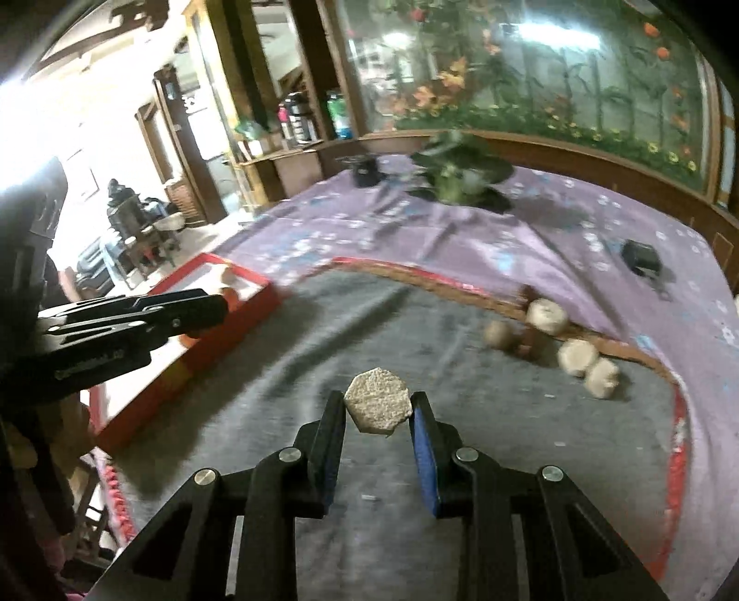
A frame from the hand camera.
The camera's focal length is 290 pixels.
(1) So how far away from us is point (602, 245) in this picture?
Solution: Approximately 10.5 inches.
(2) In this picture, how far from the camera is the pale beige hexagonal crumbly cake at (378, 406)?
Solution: Approximately 4.4 inches.
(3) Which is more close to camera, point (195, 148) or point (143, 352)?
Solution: Point (143, 352).
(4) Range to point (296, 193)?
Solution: Approximately 65.6 inches.
